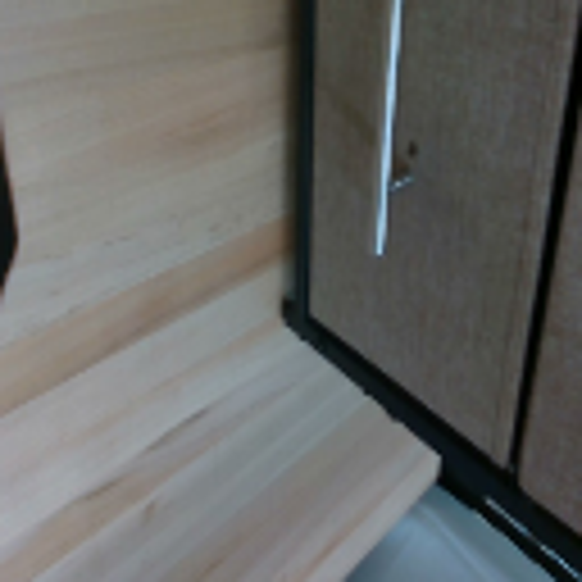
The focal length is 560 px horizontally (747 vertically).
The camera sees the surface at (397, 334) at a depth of 44.7 cm.
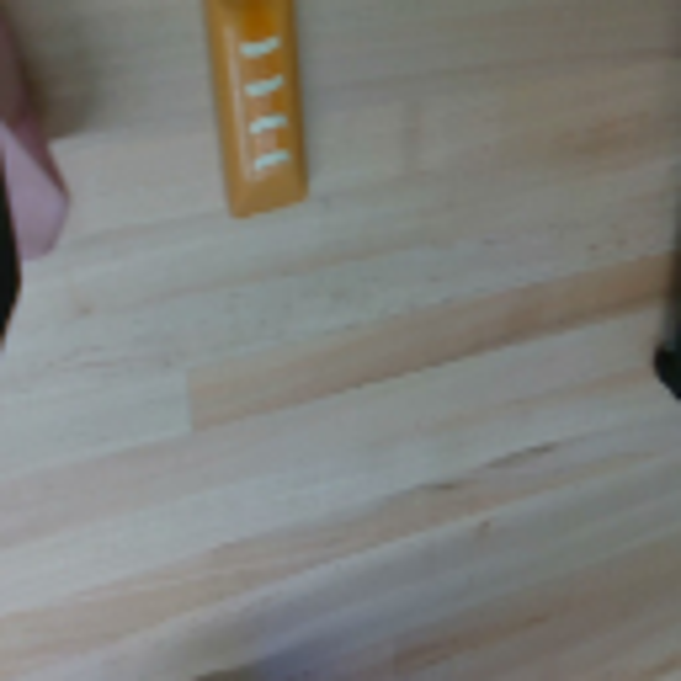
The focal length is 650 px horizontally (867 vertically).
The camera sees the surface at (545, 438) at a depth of 54.9 cm.
